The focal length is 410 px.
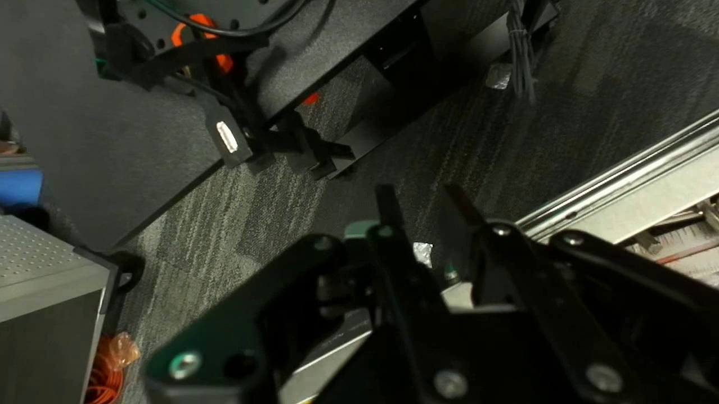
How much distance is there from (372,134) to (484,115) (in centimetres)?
28.8

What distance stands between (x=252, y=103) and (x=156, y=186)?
0.349 ft

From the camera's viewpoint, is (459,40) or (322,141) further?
(459,40)

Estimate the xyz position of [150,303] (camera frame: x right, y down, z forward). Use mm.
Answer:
(-704, 341, 1393)

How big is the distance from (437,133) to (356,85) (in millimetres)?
252

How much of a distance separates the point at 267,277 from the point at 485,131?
1.019m

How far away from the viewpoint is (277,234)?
48.49 inches

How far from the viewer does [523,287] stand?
93 mm

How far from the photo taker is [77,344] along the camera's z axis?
4.135ft

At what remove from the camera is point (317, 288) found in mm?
113

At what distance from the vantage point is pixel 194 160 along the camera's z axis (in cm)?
31.5

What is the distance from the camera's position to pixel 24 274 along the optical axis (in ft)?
3.702

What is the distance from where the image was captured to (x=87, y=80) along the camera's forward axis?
340 millimetres

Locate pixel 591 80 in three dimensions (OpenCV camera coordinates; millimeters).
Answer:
(546, -288, 971)

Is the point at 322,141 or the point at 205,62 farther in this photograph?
the point at 322,141

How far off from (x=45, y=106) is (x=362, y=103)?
82.1 cm

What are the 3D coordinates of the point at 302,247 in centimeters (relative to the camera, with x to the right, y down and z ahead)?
(-1.6, 1.3, 11.7)

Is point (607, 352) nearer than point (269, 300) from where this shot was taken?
Yes

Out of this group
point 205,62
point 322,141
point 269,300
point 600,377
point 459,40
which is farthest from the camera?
point 459,40

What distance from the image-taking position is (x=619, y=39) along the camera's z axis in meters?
0.950

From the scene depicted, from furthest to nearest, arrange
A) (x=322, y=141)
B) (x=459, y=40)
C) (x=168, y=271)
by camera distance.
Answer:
(x=168, y=271) → (x=459, y=40) → (x=322, y=141)

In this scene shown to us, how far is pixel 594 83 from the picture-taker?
97.0 cm

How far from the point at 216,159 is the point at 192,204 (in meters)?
1.092
